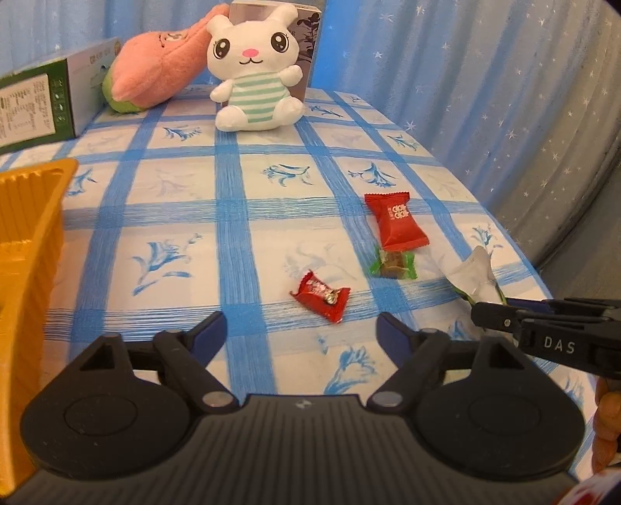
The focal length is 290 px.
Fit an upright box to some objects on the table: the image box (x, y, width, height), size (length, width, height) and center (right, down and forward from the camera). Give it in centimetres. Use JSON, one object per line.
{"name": "red candy", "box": [290, 271, 60, 52], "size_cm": [3.7, 2.6, 1.8], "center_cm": [0.8, 3.1, 20.7]}

